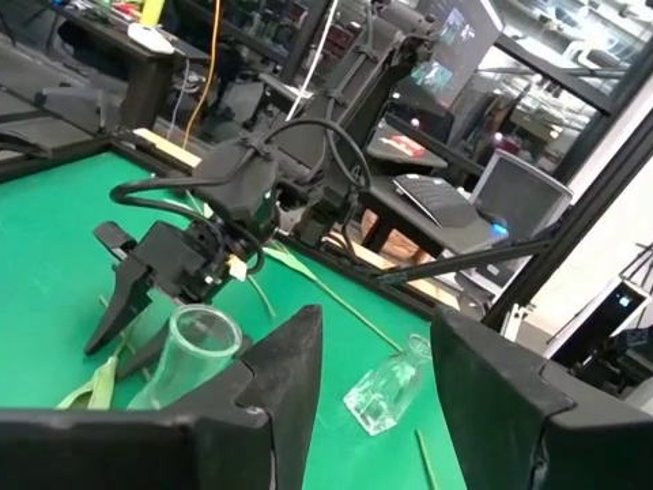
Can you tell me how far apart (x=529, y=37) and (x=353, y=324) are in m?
3.667

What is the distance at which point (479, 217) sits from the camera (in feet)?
4.732

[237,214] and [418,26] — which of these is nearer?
[237,214]

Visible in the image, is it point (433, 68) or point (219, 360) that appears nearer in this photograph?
point (219, 360)

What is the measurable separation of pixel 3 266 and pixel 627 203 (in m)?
4.033

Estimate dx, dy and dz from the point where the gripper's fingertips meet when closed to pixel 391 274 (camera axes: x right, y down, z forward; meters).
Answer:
(0.100, 0.031, 0.654)

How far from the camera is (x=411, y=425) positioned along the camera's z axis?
520 millimetres

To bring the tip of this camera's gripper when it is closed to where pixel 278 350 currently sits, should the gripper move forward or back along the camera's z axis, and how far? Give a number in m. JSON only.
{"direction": "back", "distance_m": 0.031}

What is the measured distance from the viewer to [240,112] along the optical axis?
3.438 m

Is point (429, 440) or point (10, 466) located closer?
point (10, 466)

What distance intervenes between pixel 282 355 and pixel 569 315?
164.56 inches

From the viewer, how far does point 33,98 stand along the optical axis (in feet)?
9.098

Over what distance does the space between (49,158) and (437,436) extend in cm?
62.7

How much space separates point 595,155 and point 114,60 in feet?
11.259

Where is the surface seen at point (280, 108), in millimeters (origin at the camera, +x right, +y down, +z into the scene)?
(-131, -396, 1285)

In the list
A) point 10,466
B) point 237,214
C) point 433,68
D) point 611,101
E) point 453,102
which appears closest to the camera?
point 10,466

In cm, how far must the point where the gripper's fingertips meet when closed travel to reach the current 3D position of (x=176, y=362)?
19.4

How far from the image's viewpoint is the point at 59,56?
10.919 ft

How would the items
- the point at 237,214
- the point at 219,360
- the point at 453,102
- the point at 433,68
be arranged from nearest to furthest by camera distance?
the point at 219,360 → the point at 237,214 → the point at 433,68 → the point at 453,102

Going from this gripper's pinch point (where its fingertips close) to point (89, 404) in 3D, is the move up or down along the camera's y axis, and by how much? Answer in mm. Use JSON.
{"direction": "down", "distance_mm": 107}

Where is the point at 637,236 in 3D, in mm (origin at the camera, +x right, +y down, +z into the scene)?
(2508, -70, 3458)

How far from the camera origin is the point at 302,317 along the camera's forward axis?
0.313 feet

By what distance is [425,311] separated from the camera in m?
0.776

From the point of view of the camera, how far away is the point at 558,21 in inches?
132.40

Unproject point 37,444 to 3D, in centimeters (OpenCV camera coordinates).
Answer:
(-2.3, 1.6, 3.5)

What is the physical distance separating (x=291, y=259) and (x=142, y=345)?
0.316 meters

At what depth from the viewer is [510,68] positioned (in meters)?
3.410
